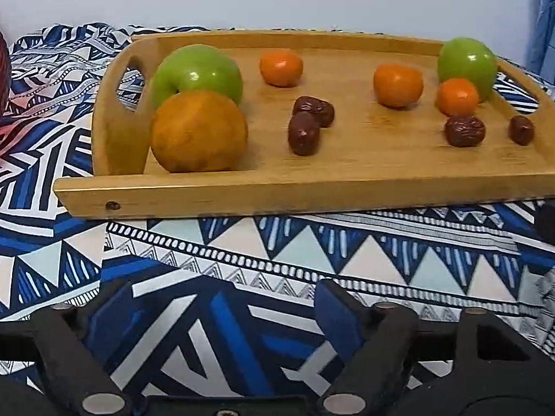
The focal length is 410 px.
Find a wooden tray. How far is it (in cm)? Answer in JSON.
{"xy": [385, 140], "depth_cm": 26.1}
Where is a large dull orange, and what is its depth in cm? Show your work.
Position in the image: (199, 128)
Opposite edges: (151, 132), (247, 129)
Apparent size = √((247 - 151)² + (132 - 129)²) = 96 px
True size ≈ 4.8 cm
Distance = focal length × true size / apparent size = 410 × 4.8 / 96 = 20.5 cm
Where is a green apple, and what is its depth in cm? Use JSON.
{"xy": [468, 59], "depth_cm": 29.1}
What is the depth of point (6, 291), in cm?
18.4
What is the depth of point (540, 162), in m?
0.243
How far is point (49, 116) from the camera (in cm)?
32.5
